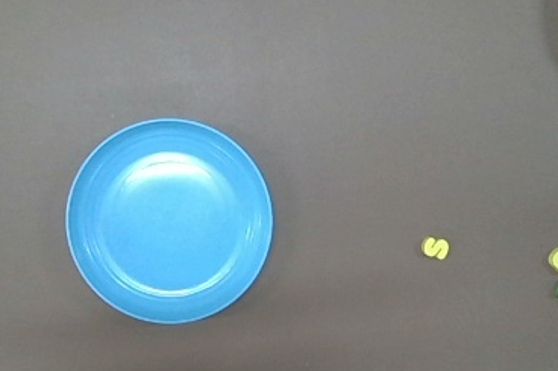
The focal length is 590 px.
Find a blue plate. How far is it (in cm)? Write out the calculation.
Position in the image: (167, 212)
Edge pixels: (67, 221), (272, 221)
Span in pixels = 272 - 67 = 205 px
Actual span ≈ 19.7 cm
Distance = focal length * actual span / span in pixels = 590 * 19.7 / 205 = 56.7 cm
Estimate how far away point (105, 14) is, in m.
0.57
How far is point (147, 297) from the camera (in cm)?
58.3
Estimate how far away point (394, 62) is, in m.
0.58
